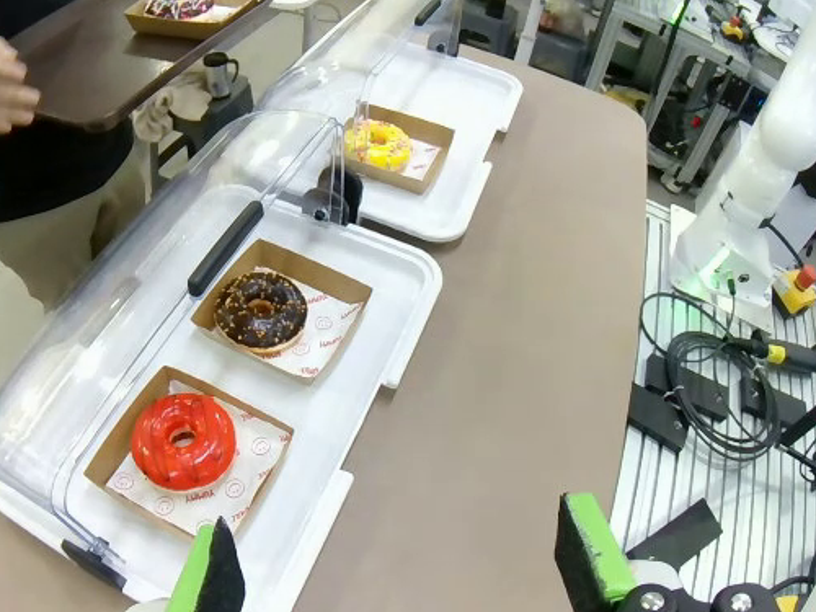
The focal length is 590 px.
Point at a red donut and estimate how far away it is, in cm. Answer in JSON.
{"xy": [183, 444], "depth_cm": 50.0}
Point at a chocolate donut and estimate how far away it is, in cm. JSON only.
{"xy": [258, 310], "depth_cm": 58.5}
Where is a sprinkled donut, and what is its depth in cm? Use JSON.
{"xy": [186, 0], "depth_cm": 62.6}
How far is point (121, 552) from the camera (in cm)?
44.9
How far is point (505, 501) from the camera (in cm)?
52.8
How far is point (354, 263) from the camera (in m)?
0.66
